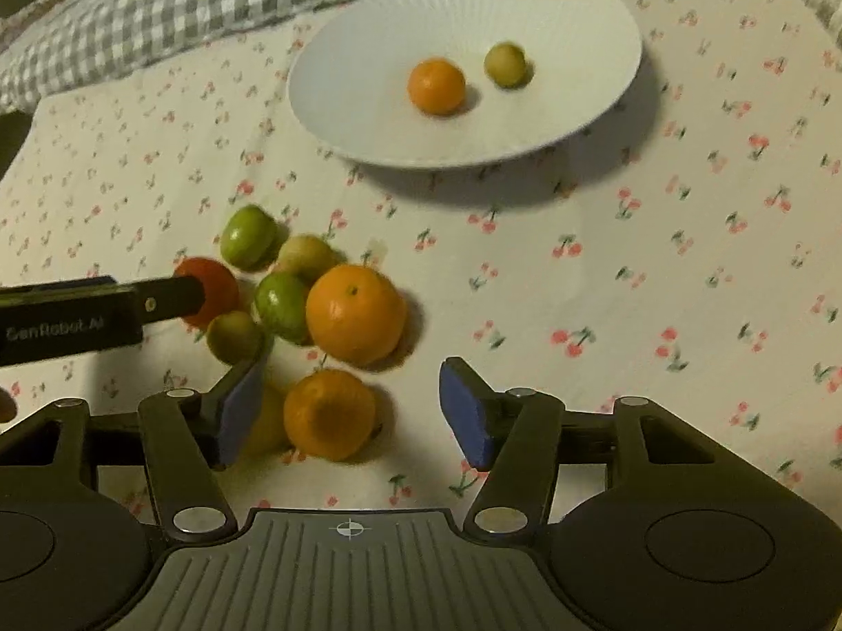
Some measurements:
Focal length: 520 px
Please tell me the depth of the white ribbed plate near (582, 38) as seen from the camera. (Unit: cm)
26.9 cm.
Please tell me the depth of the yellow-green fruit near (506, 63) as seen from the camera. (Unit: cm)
28.0 cm.
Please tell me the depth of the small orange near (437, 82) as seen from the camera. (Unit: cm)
28.2 cm.
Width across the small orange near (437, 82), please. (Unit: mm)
35 mm.
